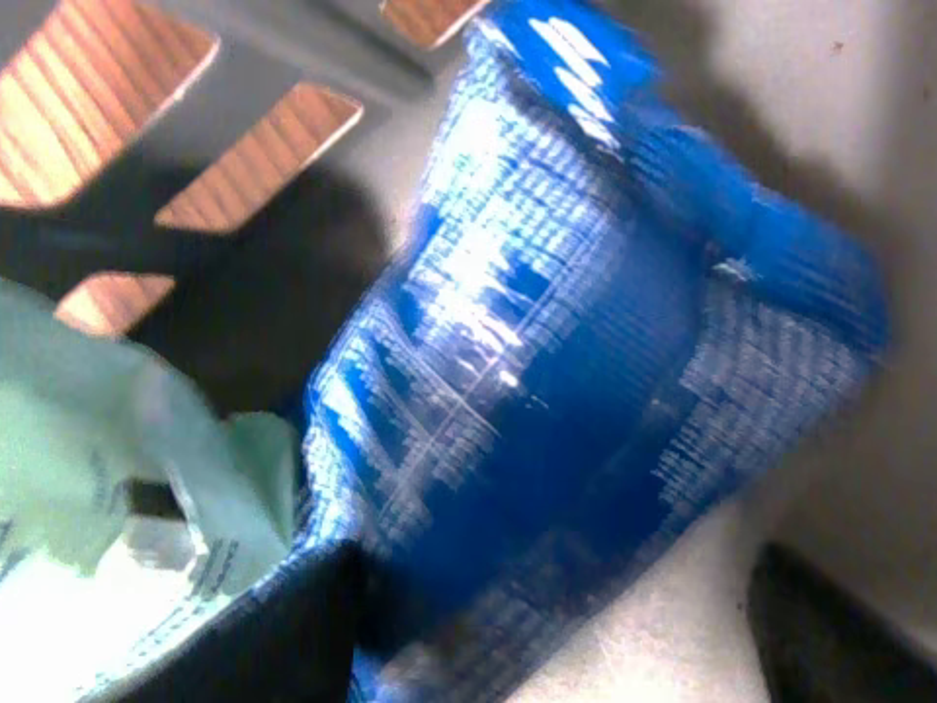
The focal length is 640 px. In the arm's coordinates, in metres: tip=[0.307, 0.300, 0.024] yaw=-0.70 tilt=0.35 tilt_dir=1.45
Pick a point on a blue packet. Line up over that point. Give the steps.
Blue packet: pixel (615, 330)
Where the gripper would land: (546, 576)
Gap right in the image: about 0.012 m
Gap up in the image: about 0.040 m
Image right, in the arm's axes = (cos(yaw), sin(yaw)) = (cos(-0.70), sin(-0.70)) = (0.765, -0.644)
Image up, in the arm's axes = (-sin(yaw), cos(yaw)) = (0.644, 0.765)
Move = gap right * image right + gap up * image up = 0.012 * (0.765, -0.644) + 0.040 * (0.644, 0.765) = (0.035, 0.023) m
Target = tip + move = (0.307, 0.300) + (0.035, 0.023) = (0.342, 0.323) m
Distance to move = sqrt(0.035^2 + 0.023^2) = 0.042 m
Lined up already (within 0.02 m)? 0.042 >= 0.02, so no
